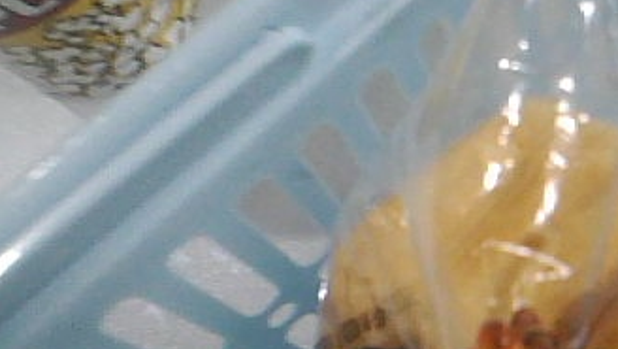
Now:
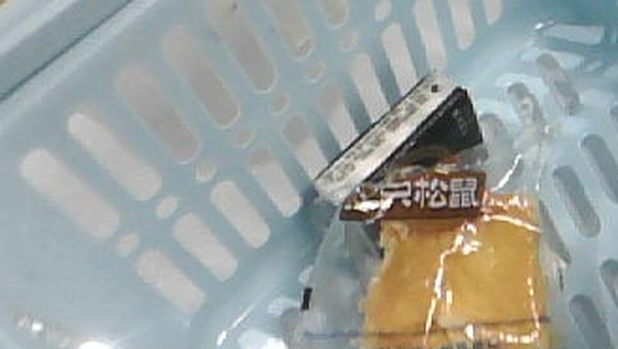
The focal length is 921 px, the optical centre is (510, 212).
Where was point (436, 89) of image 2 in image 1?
hidden
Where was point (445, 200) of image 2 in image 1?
hidden
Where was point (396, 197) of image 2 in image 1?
hidden
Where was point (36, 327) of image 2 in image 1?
out of view
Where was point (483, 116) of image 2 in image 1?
hidden
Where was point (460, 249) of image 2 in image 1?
out of view
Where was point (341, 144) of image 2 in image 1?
hidden
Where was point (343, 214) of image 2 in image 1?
out of view
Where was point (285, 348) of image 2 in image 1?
out of view
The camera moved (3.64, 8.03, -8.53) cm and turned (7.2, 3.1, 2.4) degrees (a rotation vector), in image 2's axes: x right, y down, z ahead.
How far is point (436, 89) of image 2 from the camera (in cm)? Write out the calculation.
Match in image 1: hidden, so can't triangulate
Estimated depth ≈ 39.0 cm
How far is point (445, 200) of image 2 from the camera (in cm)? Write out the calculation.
Match in image 1: hidden, so can't triangulate
Estimated depth ≈ 36.4 cm
